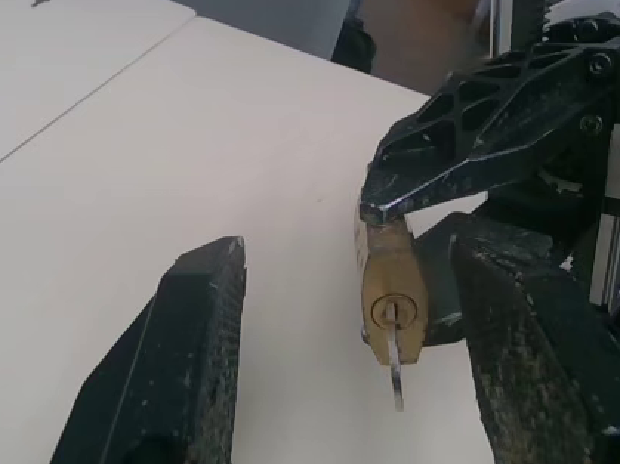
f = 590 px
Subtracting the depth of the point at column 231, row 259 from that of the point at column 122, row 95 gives 12.2 inches.
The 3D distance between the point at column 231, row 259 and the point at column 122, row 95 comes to 13.7 inches.
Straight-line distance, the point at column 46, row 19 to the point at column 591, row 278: 18.3 inches.
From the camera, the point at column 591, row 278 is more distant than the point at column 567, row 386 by 3.7 inches.
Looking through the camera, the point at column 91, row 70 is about 16.7 inches away.
